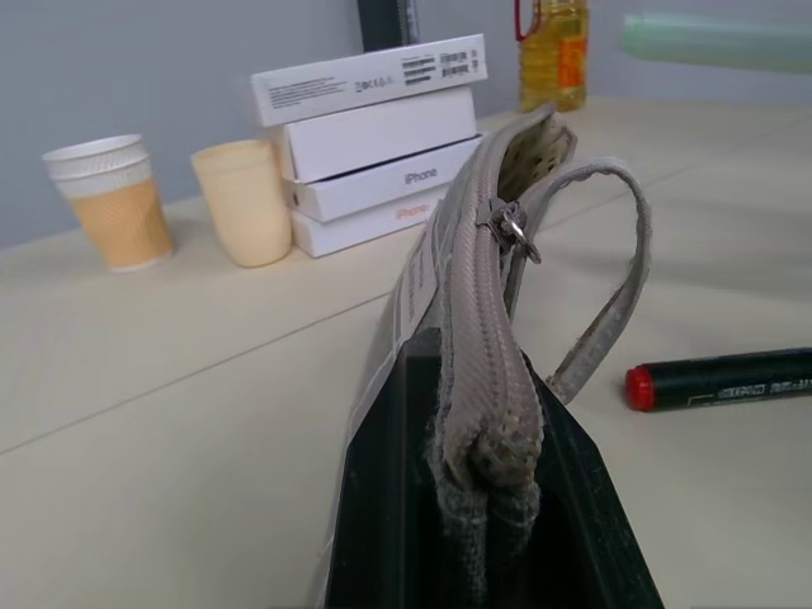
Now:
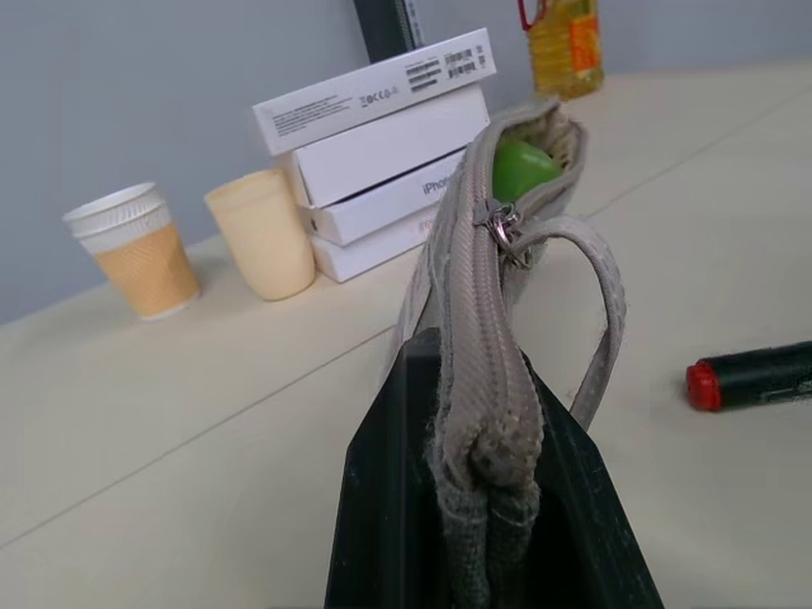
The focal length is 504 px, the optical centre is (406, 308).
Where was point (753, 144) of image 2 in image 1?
[709, 179]
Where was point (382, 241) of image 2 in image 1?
[360, 223]
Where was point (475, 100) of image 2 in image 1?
[464, 101]
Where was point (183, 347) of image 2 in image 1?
[152, 301]
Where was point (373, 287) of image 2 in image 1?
[347, 266]
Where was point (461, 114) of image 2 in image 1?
[449, 113]
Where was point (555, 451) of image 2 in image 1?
on the gripper
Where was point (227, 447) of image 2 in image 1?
[194, 397]
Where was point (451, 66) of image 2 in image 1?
[445, 65]
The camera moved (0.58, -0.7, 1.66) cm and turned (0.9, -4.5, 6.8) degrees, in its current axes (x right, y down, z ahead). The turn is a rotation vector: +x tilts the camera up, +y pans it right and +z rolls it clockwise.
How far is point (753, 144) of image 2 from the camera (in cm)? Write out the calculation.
Same point in image 1: (709, 179)
Lens distortion: small
Corrected for the turn = (709, 179) rotated by (-0.9, 4.5, -6.8) degrees = (746, 142)
Disparity in x = 746 - 753 = -7 px, too small to triangulate
Depth by eye ≈ 37.2 cm
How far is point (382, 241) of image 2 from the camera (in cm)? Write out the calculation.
Same point in image 1: (360, 223)
Lens distortion: small
Corrected for the turn = (360, 223) rotated by (-0.9, 4.5, -6.8) degrees = (390, 235)
Disparity in x = 390 - 382 = 8 px, too small to triangulate
Depth by eye ≈ 36.7 cm
